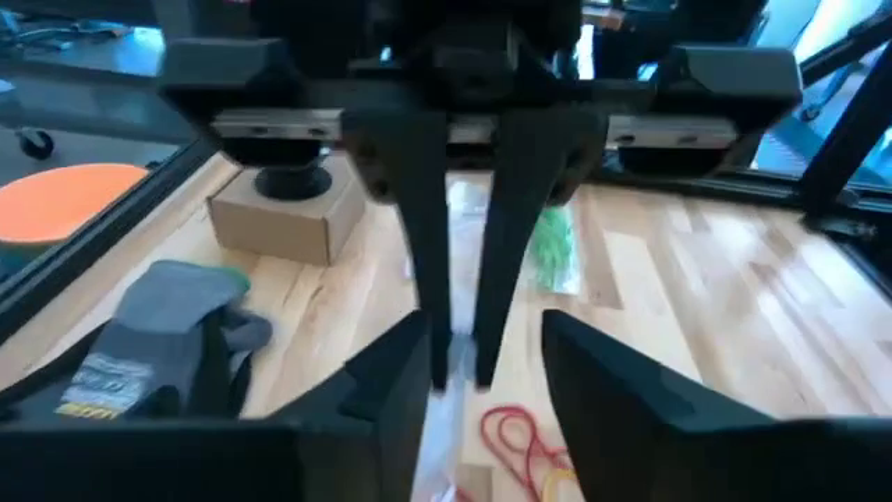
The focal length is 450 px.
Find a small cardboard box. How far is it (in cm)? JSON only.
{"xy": [298, 230], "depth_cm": 37.8}
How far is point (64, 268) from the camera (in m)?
0.35
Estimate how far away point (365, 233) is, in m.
0.44
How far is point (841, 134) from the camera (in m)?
0.50
